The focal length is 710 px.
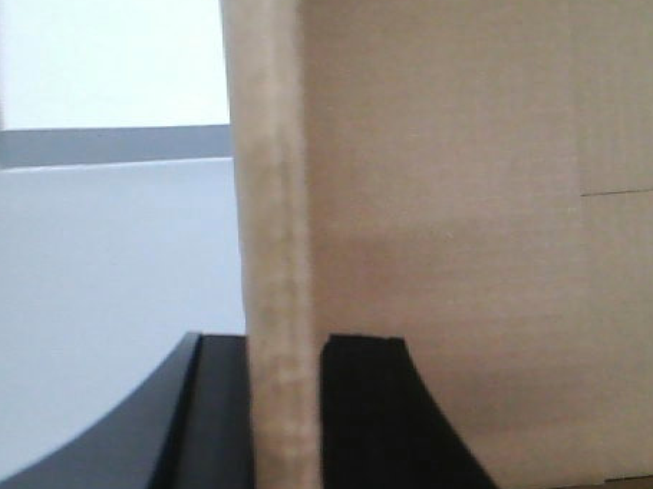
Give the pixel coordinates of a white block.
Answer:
(106, 36)

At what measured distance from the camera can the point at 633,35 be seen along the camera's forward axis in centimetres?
32.0

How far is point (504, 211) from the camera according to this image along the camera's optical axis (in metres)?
0.309

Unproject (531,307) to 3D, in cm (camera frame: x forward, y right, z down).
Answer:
(31.2, 8.7, 2.7)

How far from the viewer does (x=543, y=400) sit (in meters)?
0.318

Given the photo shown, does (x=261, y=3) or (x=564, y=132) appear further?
(x=564, y=132)

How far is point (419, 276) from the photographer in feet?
0.990

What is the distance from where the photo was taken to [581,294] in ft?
1.041

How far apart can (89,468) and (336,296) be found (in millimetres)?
224

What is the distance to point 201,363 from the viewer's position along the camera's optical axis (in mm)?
106

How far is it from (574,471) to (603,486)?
1.5 cm

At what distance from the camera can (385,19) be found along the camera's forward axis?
0.982 feet

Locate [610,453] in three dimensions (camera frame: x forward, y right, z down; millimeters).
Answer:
(326, 124, 92)

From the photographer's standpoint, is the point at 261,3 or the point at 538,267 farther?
the point at 538,267

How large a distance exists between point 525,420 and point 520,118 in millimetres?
130

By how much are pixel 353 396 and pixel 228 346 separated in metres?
0.024

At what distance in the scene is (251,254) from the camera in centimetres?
7.8

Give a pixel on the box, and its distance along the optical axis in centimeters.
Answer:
(273, 136), 7.6 centimeters
